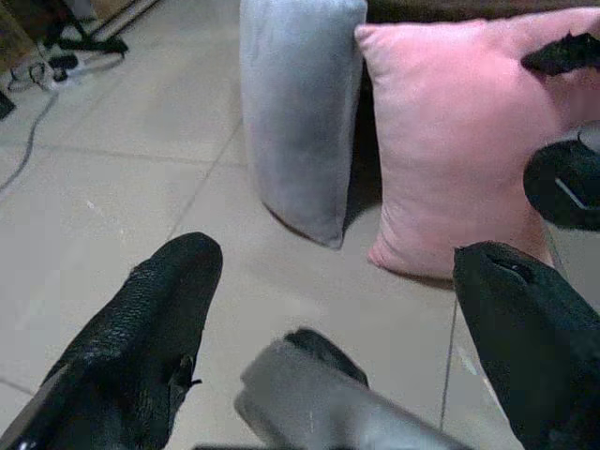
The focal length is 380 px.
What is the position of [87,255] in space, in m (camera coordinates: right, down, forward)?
(-0.483, 0.070, 0.838)

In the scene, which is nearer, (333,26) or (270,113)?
(333,26)

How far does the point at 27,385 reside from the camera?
2.224 ft

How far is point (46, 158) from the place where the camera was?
110.1 cm

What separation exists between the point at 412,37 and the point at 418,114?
0.08 meters

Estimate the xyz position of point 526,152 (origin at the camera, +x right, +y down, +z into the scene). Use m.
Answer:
(0.236, -0.077, 0.409)

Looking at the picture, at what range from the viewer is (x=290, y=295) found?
2.235ft

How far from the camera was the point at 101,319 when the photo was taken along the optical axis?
0.205ft

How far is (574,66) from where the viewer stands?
1.146ft

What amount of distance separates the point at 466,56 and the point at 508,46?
0.04 metres

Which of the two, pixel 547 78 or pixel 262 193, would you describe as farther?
pixel 262 193

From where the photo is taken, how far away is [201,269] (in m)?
0.09

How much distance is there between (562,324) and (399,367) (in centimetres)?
56.4

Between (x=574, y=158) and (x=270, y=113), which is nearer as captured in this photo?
(x=574, y=158)

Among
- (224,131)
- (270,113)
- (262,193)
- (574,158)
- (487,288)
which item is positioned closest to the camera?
(487,288)

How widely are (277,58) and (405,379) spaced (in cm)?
50.0

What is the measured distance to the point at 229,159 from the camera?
92.5cm

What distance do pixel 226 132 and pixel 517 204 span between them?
737mm

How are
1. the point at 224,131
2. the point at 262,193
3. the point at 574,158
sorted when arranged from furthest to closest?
1. the point at 224,131
2. the point at 262,193
3. the point at 574,158

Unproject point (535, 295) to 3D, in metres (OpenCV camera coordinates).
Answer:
(0.042, 0.013, 0.070)

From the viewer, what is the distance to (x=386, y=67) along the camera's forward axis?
448 mm

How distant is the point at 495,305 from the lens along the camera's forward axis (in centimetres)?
8.2

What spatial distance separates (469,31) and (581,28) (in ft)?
0.32
